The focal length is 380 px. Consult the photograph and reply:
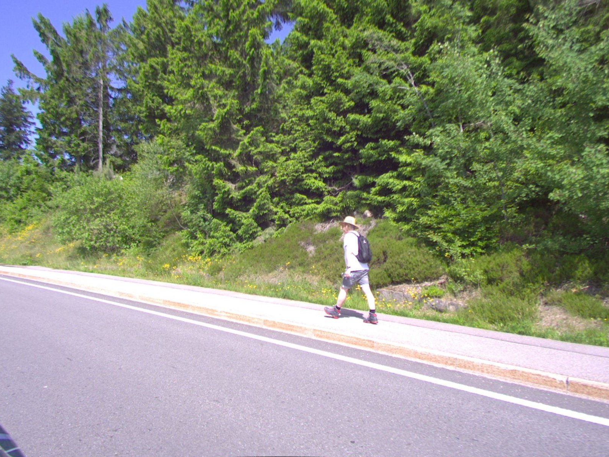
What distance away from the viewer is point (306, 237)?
12.5m

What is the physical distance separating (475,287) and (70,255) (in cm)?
2024

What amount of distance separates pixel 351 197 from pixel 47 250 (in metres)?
18.9

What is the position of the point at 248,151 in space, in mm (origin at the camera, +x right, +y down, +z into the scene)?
(-2116, -2856, 14257)

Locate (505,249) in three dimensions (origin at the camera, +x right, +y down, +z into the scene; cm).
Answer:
(435, 44, 852)

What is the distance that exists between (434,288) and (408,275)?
93cm

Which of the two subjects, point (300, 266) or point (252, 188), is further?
point (252, 188)

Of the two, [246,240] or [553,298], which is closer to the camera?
[553,298]

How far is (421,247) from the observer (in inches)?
375

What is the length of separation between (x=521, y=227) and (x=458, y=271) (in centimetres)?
206

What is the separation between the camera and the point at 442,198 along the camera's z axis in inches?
382

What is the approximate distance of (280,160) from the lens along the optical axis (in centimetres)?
1360

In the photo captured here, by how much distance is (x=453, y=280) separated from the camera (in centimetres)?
819

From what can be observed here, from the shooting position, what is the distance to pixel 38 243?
23.7 metres

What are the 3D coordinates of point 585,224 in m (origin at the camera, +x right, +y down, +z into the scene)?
(5.58, -0.08, 7.90)

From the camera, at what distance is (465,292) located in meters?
7.85

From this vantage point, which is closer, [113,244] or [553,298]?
[553,298]

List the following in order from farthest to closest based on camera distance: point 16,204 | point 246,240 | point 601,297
1. point 16,204
2. point 246,240
3. point 601,297

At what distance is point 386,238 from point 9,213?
3170cm

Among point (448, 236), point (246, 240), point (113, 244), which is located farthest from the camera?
point (113, 244)

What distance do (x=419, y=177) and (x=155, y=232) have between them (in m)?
13.8

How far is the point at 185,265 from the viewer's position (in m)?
14.3

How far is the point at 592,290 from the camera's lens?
22.3 feet
